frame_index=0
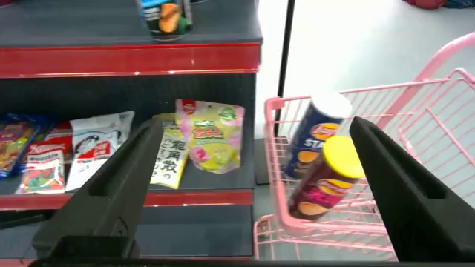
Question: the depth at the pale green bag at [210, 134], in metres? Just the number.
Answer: 0.602

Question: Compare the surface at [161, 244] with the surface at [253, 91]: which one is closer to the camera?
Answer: surface at [253, 91]

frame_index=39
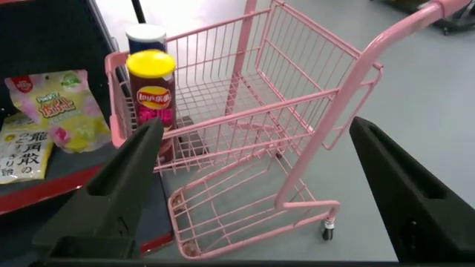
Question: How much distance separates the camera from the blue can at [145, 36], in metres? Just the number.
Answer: 0.428

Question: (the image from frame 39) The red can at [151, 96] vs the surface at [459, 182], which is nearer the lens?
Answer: red can at [151, 96]

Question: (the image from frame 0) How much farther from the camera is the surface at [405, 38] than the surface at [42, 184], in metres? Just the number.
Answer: 1.516

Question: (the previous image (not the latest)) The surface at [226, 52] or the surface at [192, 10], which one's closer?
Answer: surface at [226, 52]

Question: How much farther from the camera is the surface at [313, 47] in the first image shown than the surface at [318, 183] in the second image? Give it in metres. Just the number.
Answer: 0.929

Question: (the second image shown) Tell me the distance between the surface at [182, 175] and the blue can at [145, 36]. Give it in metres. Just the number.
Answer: 0.766

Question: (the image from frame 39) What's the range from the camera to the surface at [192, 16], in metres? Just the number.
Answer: 2.323

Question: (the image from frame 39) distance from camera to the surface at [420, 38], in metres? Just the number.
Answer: 2.003

